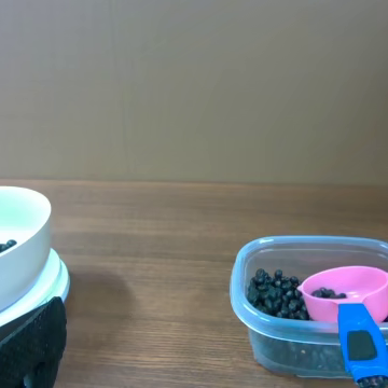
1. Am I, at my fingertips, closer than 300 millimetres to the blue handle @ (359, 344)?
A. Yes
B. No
A. Yes
